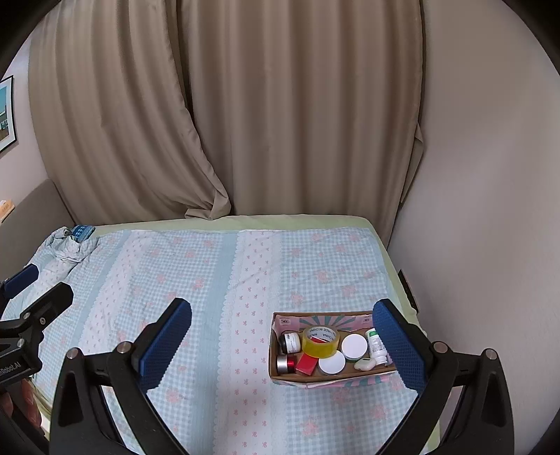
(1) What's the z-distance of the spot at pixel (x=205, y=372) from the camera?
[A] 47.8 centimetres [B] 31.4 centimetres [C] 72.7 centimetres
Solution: [A]
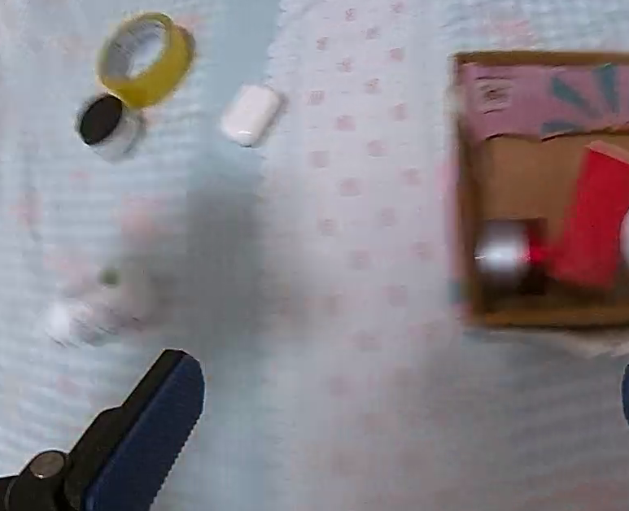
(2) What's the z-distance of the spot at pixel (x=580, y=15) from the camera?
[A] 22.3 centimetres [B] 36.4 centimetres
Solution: [B]
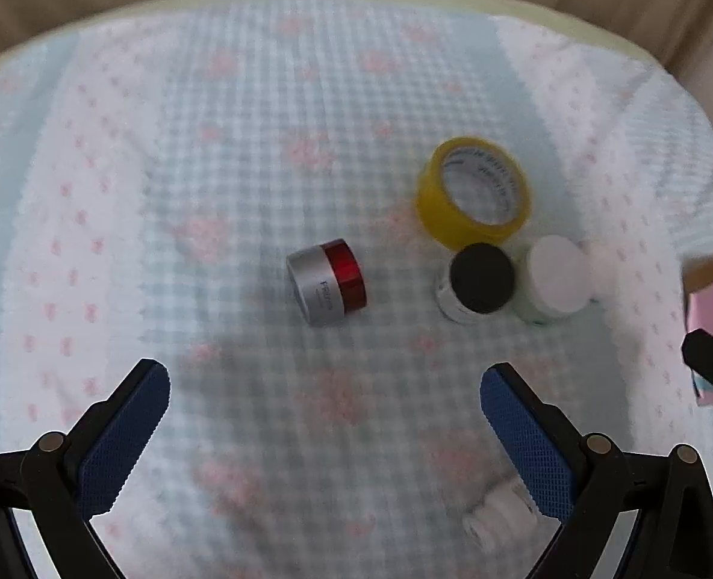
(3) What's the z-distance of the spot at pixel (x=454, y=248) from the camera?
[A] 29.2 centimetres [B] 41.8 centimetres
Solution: [A]
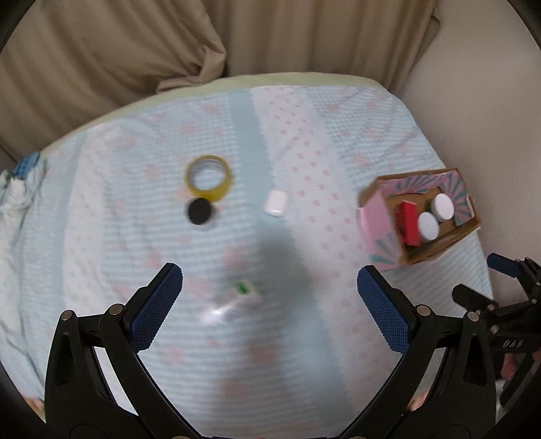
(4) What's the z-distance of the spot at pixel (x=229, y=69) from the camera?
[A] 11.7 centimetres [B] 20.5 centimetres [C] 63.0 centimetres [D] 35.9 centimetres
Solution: [C]
